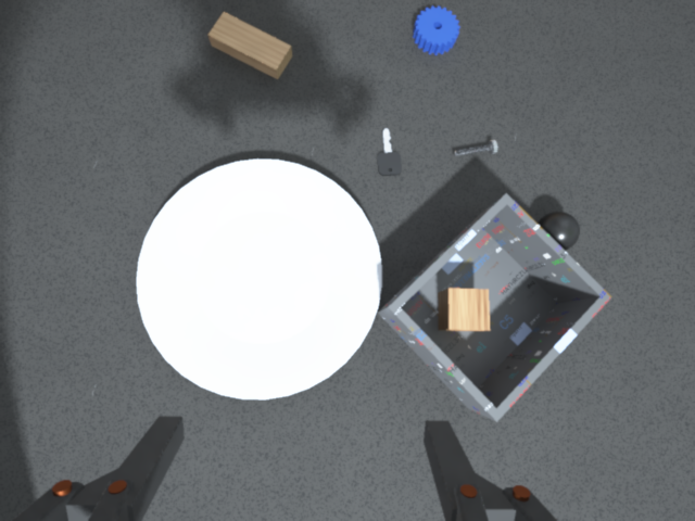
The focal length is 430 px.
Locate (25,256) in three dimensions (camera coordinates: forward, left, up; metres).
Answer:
(0.414, 0.308, 0.004)

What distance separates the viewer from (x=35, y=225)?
42.0 centimetres

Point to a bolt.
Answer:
(489,148)

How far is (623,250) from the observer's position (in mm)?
449

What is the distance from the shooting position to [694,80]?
1.611ft

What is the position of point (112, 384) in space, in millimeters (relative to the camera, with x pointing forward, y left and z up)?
(398, 216, -114)

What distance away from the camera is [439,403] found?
1.348ft

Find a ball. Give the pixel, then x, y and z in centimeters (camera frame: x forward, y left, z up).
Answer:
(560, 228), at (40.9, -20.1, 3.0)

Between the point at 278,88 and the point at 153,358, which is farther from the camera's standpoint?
the point at 278,88

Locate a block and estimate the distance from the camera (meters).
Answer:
(250, 45), 0.449 meters

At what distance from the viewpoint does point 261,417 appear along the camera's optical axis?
0.400m

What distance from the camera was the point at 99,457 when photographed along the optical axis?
15.20 inches

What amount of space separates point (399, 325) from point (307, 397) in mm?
113

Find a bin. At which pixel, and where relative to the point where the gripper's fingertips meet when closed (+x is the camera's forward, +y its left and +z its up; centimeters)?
(520, 306), offset (27.2, -18.7, 1.6)

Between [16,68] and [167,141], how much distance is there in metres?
0.176

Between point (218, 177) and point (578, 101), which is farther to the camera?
point (578, 101)

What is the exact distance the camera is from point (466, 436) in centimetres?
40.7

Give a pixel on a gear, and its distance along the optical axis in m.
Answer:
(436,30), 0.466 m

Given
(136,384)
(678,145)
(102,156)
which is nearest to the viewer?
(136,384)

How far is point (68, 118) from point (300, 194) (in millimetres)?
250

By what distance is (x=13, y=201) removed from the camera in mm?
423

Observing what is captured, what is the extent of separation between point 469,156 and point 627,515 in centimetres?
37.4

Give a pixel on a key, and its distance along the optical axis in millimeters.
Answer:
[389,159], 450 millimeters
